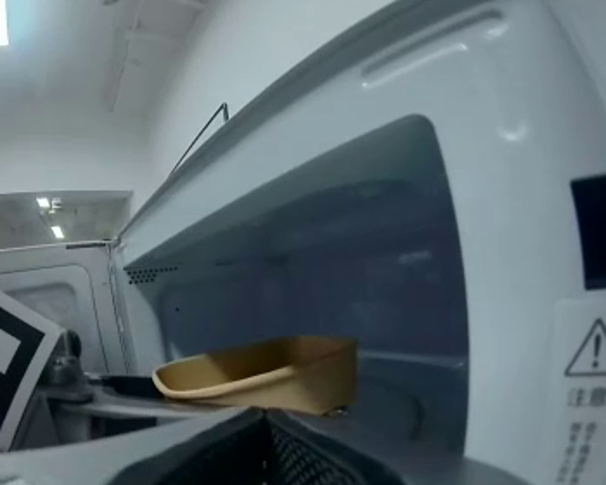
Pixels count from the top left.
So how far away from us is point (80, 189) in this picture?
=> ~82.0 inches.
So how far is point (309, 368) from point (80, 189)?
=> ~118.6 inches.
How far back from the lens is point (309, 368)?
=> ~6.2 inches.
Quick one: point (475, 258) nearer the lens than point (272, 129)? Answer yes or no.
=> Yes.
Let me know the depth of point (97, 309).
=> ~8.2 inches.
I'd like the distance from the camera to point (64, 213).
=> ~134.3 inches.
